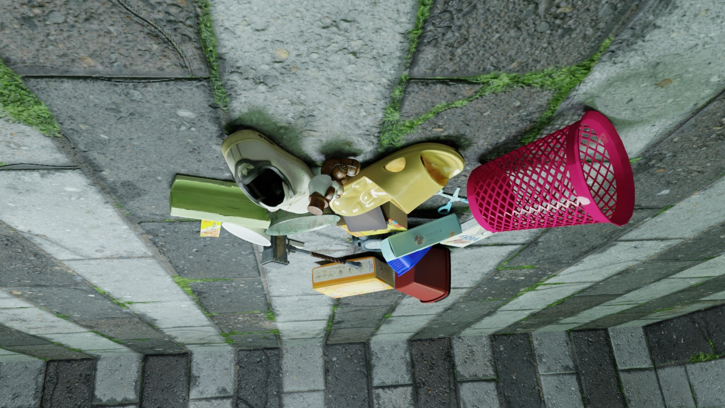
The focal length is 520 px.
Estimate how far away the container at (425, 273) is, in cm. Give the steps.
Endpoints: (433, 246), (433, 302)
True span ≈ 15.4 cm
Apparent span = 302 − 246 = 56 px
Distance from the camera = focal length × true span / apparent span = 520 × 15.4 / 56 = 143.0 cm
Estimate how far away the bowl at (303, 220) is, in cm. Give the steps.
Endpoints: (270, 222), (340, 219)
True span ≈ 14.4 cm
Apparent span = √((340 − 270)² + (222 − 219)²) = 70 px
Distance from the camera = focal length × true span / apparent span = 520 × 14.4 / 70 = 107.0 cm
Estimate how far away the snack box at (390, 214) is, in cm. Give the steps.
Endpoints: (337, 225), (407, 214)
True span ≈ 15.2 cm
Apparent span = √((407 − 337)² + (225 − 214)²) = 71 px
Distance from the camera = focal length × true span / apparent span = 520 × 15.2 / 71 = 111.3 cm
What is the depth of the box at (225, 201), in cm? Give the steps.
Endpoints: (170, 196), (266, 209)
True span ≈ 18.4 cm
Apparent span = √((266 − 170)² + (209 − 196)²) = 97 px
Distance from the camera = focal length × true span / apparent span = 520 × 18.4 / 97 = 98.6 cm
